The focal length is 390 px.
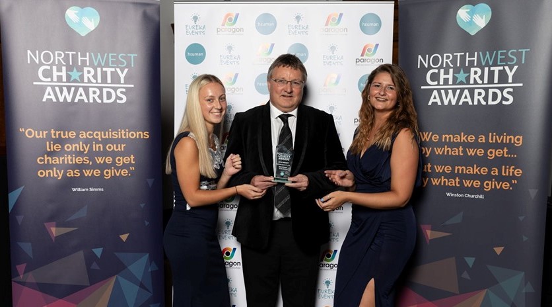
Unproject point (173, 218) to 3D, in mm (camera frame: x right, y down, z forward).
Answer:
(-637, 404, 2426)

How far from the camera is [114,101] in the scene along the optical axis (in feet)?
8.92

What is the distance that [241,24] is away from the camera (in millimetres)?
2742

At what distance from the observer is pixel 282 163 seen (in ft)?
7.52

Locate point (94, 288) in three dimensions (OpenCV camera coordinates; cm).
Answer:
(-127, 94, 273)

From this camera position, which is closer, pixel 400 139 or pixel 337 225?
pixel 400 139

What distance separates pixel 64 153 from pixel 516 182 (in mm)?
2951

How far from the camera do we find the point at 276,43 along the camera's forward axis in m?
2.76

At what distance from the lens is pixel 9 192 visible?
2.62 metres

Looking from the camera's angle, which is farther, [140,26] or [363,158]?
[140,26]

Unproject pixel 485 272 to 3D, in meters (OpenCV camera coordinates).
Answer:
(1.35, 0.77, 2.51)

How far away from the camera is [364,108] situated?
238 cm

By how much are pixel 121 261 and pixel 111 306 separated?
32 centimetres

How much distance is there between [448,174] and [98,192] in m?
2.41

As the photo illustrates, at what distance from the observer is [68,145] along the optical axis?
8.77 feet

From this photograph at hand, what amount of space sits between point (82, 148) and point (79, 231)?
57cm

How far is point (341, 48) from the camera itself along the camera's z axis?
2740mm

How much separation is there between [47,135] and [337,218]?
2080 mm

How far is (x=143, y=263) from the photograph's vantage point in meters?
2.82

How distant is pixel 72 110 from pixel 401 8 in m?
2.38
